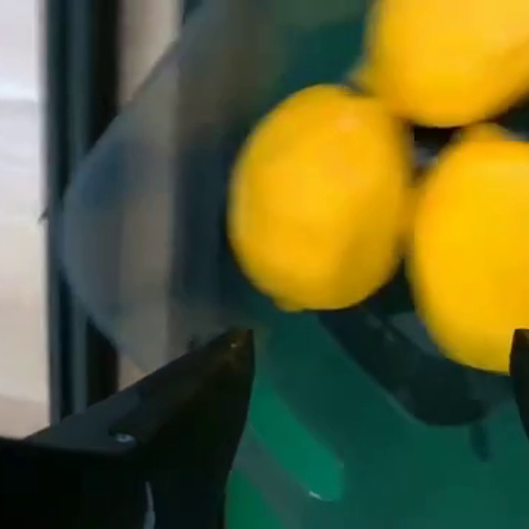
If you removed whichever of the yellow round fruit @ <322, 175> or the topmost yellow-orange fruit @ <462, 53> is further right in the image, which would remain? Answer: the yellow round fruit
Suppose a light puff of air blows the yellow round fruit @ <322, 175> slightly toward the camera's left. Do the yellow round fruit @ <322, 175> and the topmost yellow-orange fruit @ <462, 53> end up further apart or closer together? Answer: further apart
